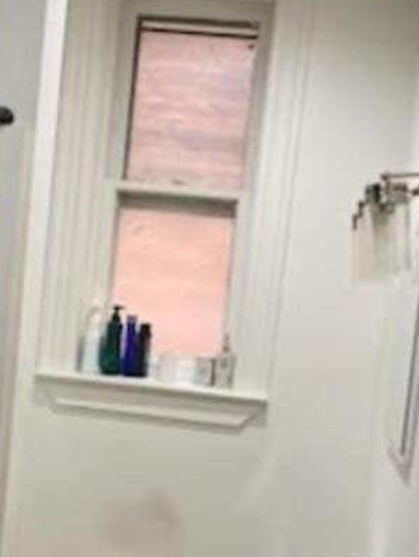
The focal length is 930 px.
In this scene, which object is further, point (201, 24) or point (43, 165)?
point (201, 24)

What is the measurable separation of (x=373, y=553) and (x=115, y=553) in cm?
90

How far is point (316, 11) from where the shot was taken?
9.73ft

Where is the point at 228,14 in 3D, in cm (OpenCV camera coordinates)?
(6, -84, 313)

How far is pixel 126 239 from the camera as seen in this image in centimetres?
315

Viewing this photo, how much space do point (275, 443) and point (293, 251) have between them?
0.60m

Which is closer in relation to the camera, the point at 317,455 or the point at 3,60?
the point at 3,60

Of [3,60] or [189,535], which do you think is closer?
[3,60]

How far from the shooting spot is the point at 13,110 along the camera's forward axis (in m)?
1.88

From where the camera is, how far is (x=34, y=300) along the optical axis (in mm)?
1974

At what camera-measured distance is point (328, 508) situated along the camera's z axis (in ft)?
9.36

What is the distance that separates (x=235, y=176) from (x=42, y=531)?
1.33 metres

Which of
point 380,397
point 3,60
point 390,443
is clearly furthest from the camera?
point 380,397

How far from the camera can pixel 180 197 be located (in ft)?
10.3

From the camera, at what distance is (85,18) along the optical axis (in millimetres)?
3082

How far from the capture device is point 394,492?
2.08 metres

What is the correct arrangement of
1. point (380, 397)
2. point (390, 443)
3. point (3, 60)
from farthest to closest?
point (380, 397) → point (390, 443) → point (3, 60)

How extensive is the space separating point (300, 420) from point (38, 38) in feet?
4.91

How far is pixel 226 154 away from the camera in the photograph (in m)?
3.14

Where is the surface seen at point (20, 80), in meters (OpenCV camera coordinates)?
(-0.37, -0.39, 1.90)

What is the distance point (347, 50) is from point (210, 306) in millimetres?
895

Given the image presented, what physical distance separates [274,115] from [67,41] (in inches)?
27.8

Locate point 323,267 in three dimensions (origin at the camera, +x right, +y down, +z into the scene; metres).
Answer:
(0.35, -0.03, 2.94)
